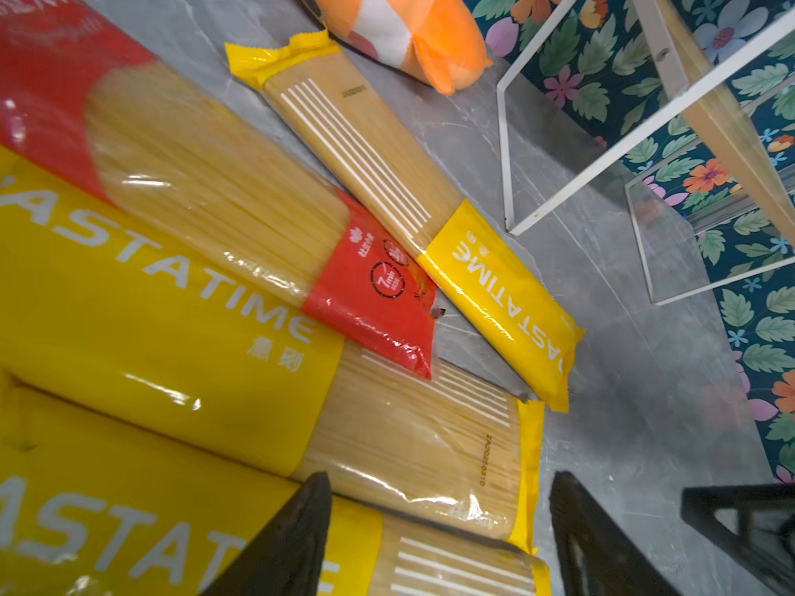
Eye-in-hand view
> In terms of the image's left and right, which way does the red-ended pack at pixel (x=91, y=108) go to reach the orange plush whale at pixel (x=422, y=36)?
Right.
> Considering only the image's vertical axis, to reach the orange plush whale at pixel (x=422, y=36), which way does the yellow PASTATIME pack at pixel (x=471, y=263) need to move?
Up.
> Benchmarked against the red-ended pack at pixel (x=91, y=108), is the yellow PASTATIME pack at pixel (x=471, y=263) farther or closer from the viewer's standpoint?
Farther.
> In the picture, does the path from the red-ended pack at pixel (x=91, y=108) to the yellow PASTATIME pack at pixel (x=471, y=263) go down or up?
Down.
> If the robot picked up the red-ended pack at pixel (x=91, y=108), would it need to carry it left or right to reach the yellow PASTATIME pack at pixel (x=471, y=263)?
Right.
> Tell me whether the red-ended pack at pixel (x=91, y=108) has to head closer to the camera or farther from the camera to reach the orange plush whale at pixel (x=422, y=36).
Farther.
